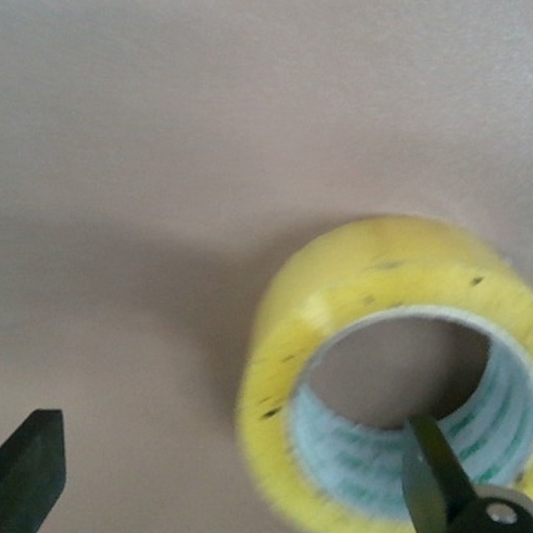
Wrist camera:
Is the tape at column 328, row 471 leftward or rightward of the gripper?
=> Right, as far as I can tell.
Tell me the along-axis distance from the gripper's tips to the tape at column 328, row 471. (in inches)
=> About 1.4 inches, forward only.
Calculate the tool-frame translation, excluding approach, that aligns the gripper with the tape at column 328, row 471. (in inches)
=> It's 1.2 inches to the right and 1.0 inches down.
